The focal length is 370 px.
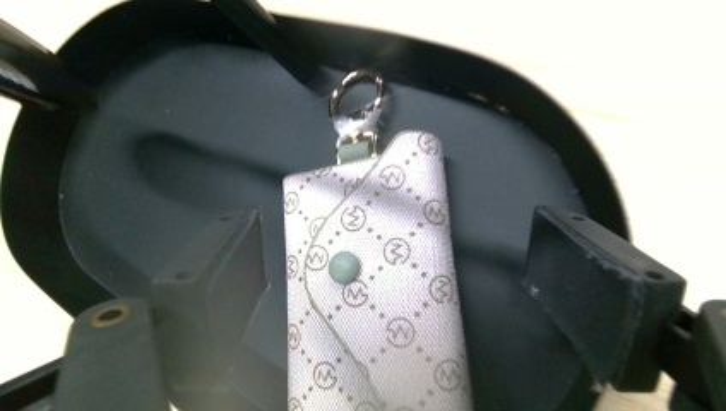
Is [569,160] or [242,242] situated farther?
[569,160]

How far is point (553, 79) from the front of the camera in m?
0.139

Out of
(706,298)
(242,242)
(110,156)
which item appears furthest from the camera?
(110,156)

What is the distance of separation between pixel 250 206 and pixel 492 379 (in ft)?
0.396

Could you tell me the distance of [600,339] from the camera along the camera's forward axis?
0.073 metres

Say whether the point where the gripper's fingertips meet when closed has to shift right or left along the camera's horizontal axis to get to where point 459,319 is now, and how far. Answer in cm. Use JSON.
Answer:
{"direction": "right", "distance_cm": 2.2}

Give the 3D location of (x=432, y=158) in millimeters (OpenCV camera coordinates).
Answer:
(24, -16, 126)

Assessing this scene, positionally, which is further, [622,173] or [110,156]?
[110,156]

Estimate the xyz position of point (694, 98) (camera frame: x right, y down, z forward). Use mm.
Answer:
(110, -35, 123)

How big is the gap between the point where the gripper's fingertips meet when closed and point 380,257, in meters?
0.013

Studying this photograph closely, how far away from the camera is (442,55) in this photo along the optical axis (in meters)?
0.128

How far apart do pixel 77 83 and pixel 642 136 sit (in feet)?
0.805

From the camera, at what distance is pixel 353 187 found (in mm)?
129

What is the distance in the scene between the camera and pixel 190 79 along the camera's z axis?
0.204 metres

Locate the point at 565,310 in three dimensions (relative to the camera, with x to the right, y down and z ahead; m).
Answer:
(0.046, 0.024, 0.083)

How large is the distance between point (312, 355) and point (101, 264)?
145 mm

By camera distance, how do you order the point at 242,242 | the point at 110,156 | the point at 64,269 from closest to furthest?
the point at 242,242 < the point at 64,269 < the point at 110,156

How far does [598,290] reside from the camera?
7.2cm

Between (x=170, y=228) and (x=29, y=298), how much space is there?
0.106 metres

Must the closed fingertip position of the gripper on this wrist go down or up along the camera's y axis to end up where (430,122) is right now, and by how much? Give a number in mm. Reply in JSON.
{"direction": "up", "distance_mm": 40}

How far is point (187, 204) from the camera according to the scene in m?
0.186

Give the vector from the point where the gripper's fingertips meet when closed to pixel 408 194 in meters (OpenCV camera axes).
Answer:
(0.006, -0.010, 0.010)

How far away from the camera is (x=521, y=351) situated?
0.398 ft

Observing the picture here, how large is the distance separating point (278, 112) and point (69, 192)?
146 mm

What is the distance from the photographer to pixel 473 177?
0.454 ft

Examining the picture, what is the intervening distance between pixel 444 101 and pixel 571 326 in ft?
0.315

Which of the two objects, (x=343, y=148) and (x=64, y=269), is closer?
(x=343, y=148)
